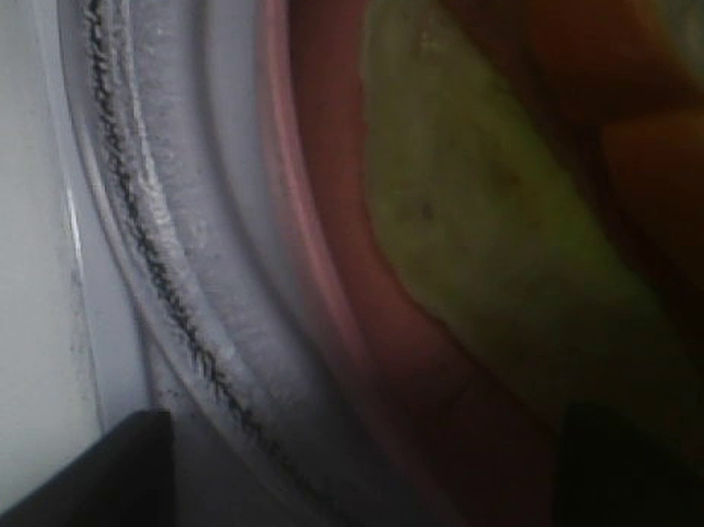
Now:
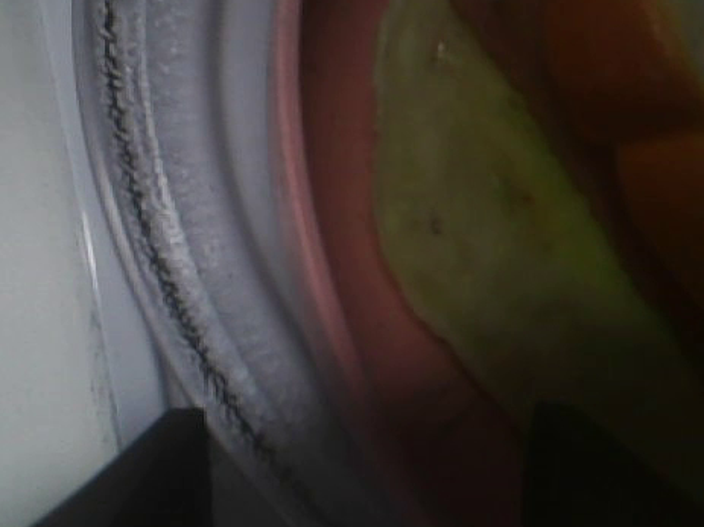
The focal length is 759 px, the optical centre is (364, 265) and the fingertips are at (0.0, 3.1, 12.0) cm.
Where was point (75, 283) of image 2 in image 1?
[56, 244]
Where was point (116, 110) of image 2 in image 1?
[102, 92]
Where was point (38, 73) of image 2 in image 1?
[25, 45]
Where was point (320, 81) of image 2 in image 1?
[303, 69]
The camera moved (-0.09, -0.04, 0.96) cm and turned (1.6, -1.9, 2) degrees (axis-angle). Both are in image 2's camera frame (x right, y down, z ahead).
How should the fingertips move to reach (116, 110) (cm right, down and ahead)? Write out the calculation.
Match in image 1: (102, 92)
Lens distortion: small, but the point shifts too little to triangulate reliably
Depth by eye ≈ 13.1 cm
Right of the camera = (x − centre x) × depth ÷ focal length = (116 − 364) × 13.1 ÷ 759 = -4.3 cm
Down from the camera = (y − centre y) × depth ÷ focal length = (110 − 265) × 13.1 ÷ 759 = -2.7 cm
Offset = (right, down, depth) − fingertips = (-4.3, -2.7, 13.1) − (0.0, 3.1, 12.0) = (-4.3, -5.8, 1.1) cm
Would closing now pinch that exact spot? no
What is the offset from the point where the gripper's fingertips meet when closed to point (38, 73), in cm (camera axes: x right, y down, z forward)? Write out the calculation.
Match in image 1: (25, 45)
Lens distortion: small, but the point shifts too little to triangulate reliably
Depth by eye ≈ 17.4 cm
Right of the camera = (x − centre x) × depth ÷ focal length = (38 − 364) × 17.4 ÷ 759 = -7.5 cm
Down from the camera = (y − centre y) × depth ÷ focal length = (73 − 265) × 17.4 ÷ 759 = -4.4 cm
Offset = (right, down, depth) − fingertips = (-7.5, -4.4, 17.4) − (0.0, 3.1, 12.0) = (-7.5, -7.5, 5.4) cm
Would closing now pinch that exact spot? no
